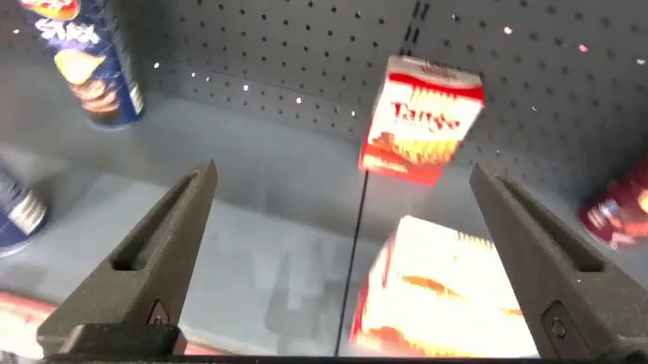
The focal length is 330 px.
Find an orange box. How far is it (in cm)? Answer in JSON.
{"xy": [428, 106], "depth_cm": 36.3}
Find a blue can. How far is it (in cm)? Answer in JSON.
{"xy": [23, 210], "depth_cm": 31.4}
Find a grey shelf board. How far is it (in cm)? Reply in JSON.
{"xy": [264, 303], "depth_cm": 32.8}
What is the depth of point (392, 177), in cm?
47.1
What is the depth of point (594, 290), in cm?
7.2
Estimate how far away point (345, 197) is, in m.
0.43
